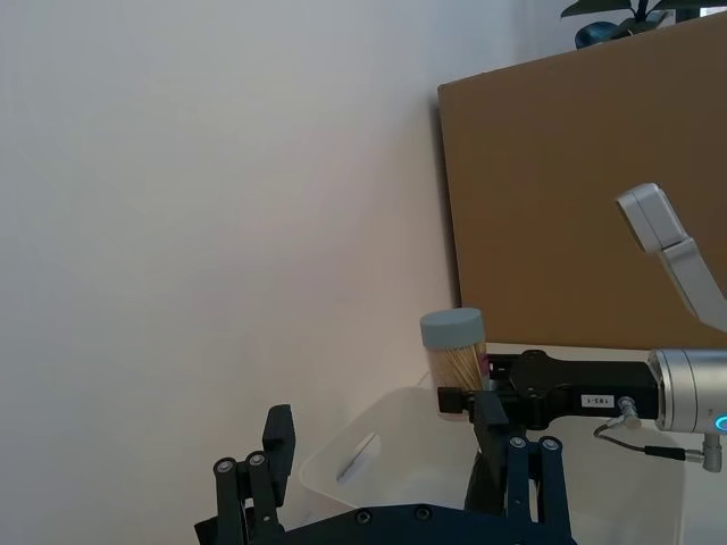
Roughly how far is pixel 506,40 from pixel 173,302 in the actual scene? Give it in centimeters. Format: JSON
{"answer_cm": 141.3}
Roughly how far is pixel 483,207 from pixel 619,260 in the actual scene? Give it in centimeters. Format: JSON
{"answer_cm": 25.7}
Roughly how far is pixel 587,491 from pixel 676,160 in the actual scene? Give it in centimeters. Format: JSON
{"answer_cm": 55.3}
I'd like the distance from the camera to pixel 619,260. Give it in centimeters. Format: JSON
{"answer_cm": 78.0}
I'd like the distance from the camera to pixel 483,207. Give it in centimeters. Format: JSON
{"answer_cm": 86.9}
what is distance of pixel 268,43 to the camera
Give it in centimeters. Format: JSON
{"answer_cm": 47.7}
